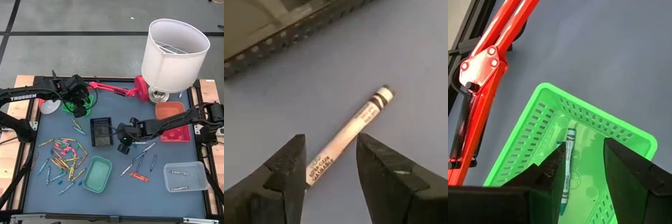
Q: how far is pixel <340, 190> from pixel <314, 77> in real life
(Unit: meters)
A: Roughly 0.065 meters
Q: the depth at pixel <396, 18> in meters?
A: Roughly 0.146 meters
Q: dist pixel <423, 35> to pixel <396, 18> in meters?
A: Roughly 0.019 meters
